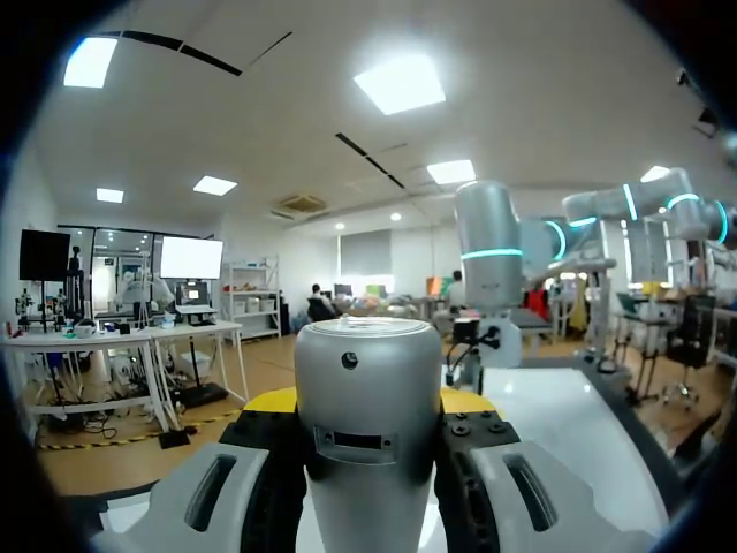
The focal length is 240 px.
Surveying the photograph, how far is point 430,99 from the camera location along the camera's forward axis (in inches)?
62.73

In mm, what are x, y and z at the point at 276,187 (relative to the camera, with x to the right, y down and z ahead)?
(-1536, -1551, 3422)

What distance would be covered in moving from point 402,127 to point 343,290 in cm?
420.2

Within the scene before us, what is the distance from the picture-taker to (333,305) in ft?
18.78

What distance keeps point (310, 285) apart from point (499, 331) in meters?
5.74

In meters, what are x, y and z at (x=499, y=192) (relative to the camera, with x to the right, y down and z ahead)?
(0.184, -0.136, 0.308)

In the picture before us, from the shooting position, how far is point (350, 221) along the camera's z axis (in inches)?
203.75

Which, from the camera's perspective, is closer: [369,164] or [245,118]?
[245,118]

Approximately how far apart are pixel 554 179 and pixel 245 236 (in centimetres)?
584.6

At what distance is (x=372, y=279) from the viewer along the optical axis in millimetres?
5628

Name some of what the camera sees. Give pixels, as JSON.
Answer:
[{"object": "inspection probe", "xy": [369, 427]}]

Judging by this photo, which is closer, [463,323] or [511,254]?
[511,254]

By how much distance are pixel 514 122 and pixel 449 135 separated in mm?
753

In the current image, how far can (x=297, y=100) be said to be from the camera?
5.303 feet

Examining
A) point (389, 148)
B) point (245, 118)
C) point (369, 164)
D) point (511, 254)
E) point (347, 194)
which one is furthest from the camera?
point (347, 194)

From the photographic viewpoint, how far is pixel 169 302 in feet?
6.53

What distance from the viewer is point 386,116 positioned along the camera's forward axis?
196.8 centimetres

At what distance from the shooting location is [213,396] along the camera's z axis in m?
1.73
